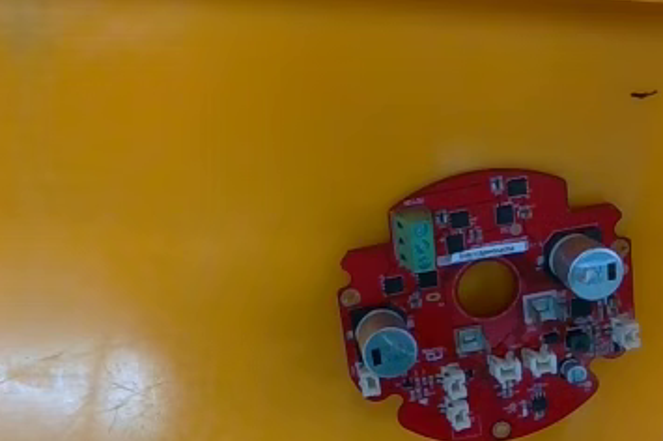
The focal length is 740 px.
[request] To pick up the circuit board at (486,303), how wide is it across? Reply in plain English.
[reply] The real-world width of the circuit board at (486,303) is close to 9.2 cm.
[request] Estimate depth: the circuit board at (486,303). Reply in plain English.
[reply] The circuit board at (486,303) sits 23.2 cm from the camera.
